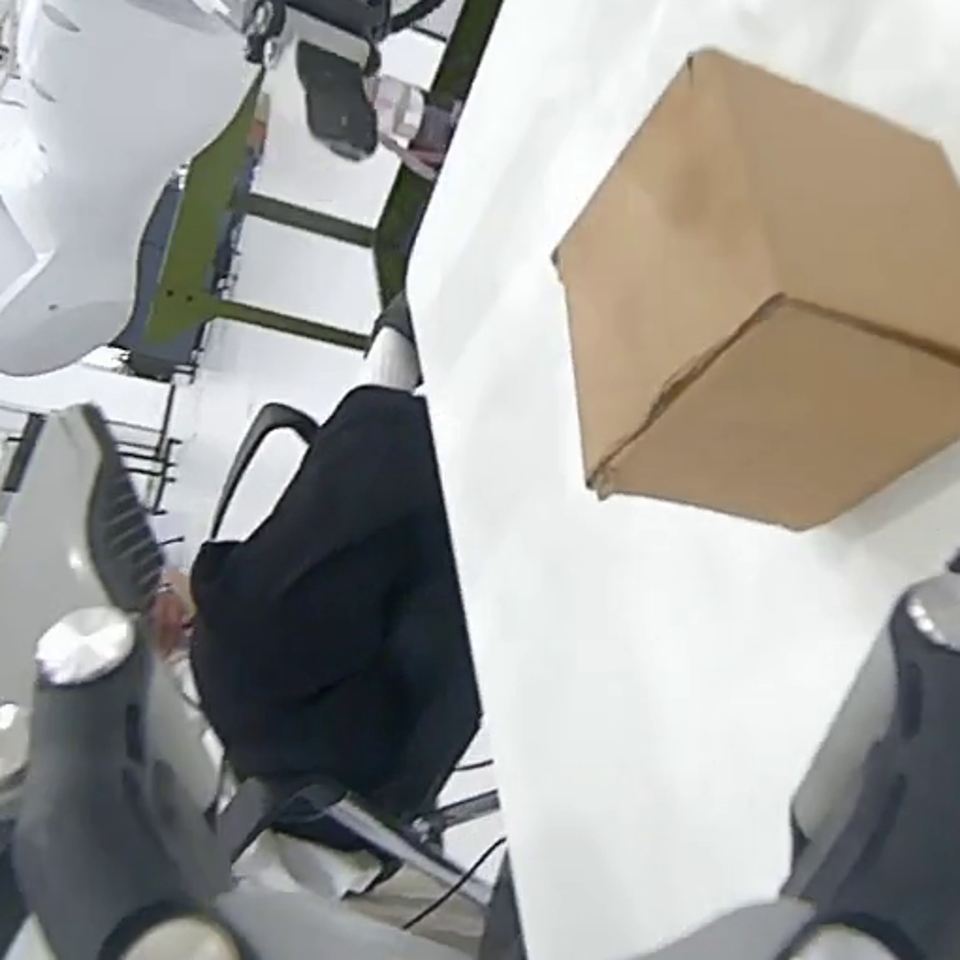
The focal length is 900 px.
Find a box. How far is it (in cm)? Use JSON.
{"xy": [791, 304], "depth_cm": 17.8}
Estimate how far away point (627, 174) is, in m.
0.243
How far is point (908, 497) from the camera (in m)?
0.238
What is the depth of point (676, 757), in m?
0.310
